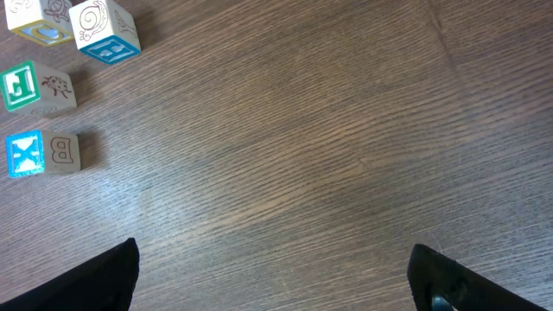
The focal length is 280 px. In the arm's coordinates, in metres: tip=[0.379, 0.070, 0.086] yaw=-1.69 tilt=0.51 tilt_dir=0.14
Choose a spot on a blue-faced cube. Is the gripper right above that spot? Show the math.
Blue-faced cube: pixel (104, 28)
Spot straight below the gripper: (294, 214)
Offset right in the image: about -0.127 m
Offset up in the image: about 0.125 m
Image right, in the arm's axes = (cos(yaw), sin(yaw)) = (cos(-1.69), sin(-1.69)) = (-0.119, -0.993)
Image up, in the arm's axes = (-sin(yaw), cos(yaw)) = (0.993, -0.119)
Move = offset right * image right + offset up * image up = -0.127 * (-0.119, -0.993) + 0.125 * (0.993, -0.119) = (0.139, 0.111) m
New position = tip + move = (0.379, 0.070) + (0.139, 0.111) = (0.518, 0.181) m
Length of the move = sqrt(0.139^2 + 0.111^2) = 0.178 m
Lined up (within 0.02 m)? 0.178 >= 0.02, so no
